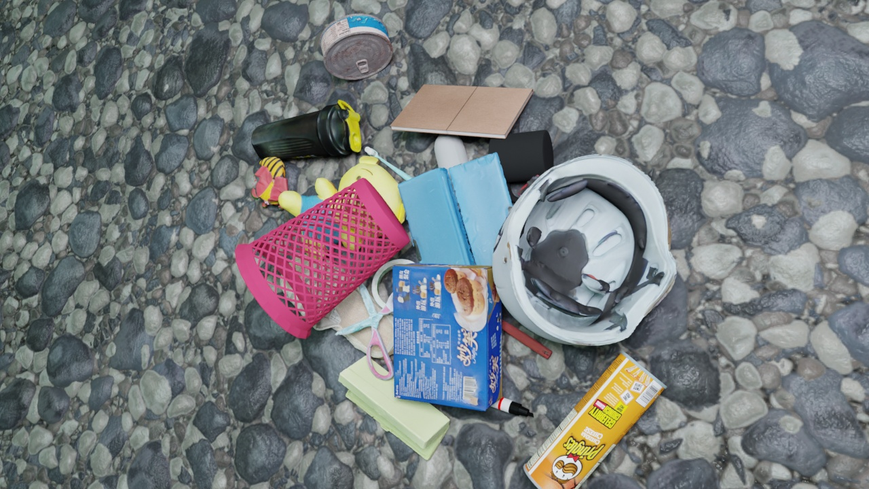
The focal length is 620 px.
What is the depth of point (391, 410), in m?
0.96
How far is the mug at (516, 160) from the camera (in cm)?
100.3
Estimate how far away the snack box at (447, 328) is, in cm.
93.5
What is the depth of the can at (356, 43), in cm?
115.7
